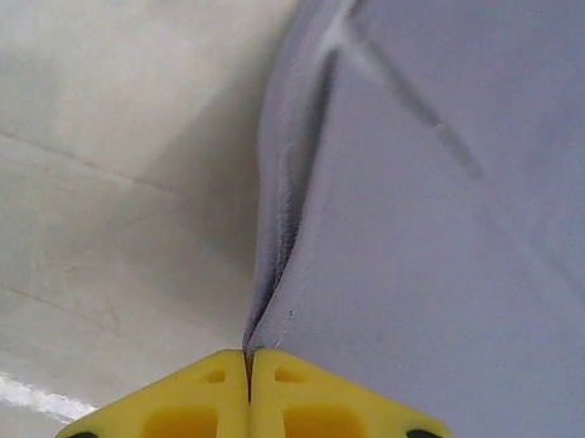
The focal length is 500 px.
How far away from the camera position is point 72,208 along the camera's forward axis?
0.126m

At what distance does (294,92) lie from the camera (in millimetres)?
153

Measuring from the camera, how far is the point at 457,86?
0.602 ft

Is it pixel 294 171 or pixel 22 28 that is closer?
pixel 22 28

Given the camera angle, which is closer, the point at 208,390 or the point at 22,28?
the point at 208,390

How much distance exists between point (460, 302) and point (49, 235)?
159 mm

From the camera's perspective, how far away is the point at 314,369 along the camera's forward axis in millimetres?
83

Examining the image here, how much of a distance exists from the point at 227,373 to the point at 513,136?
167 mm

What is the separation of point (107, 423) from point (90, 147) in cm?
8.1

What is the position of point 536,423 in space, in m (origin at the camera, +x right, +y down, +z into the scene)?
(0.116, 0.098, 0.252)

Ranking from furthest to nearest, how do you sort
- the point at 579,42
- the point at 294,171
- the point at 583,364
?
the point at 583,364, the point at 579,42, the point at 294,171

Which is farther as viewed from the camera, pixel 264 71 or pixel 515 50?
pixel 515 50

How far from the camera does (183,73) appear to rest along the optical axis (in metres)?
0.134

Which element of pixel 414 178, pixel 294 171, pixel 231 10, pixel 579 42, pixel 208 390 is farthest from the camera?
pixel 579 42

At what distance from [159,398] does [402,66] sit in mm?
138

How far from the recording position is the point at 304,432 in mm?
73

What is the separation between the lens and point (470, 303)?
21.2 cm

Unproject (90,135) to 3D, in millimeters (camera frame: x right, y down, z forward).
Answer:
(-53, -22, 124)

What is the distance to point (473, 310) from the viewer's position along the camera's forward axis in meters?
0.214

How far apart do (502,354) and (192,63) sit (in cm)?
18.4

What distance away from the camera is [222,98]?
142 millimetres

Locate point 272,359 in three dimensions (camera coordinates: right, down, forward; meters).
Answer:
(-0.003, 0.024, 0.086)

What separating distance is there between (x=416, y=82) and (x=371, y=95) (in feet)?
0.063
